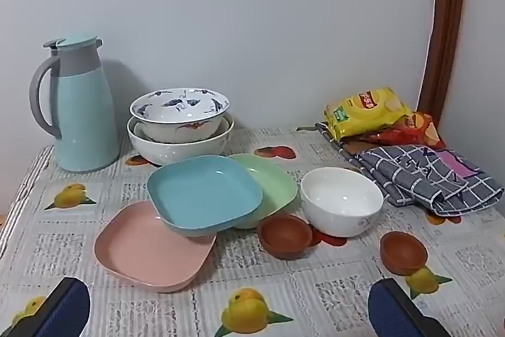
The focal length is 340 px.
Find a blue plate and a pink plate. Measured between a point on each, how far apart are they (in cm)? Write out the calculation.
Blue plate: at (200, 193), depth ≈ 46.5 cm
Pink plate: at (137, 248), depth ≈ 41.6 cm
Gap across the image ≈ 10.5 cm
Depth gap = 46.5 - 41.6 = 4.9 cm
Total distance = √(gap across the image² + depth gap²) = √(10.5² + 4.9²) = 11.6 cm
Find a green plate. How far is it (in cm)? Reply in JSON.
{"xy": [279, 188], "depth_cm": 51.8}
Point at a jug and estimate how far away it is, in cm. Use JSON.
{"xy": [82, 127], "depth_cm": 52.9}
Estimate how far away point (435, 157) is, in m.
0.573
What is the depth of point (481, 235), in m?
0.444
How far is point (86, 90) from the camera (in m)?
0.506
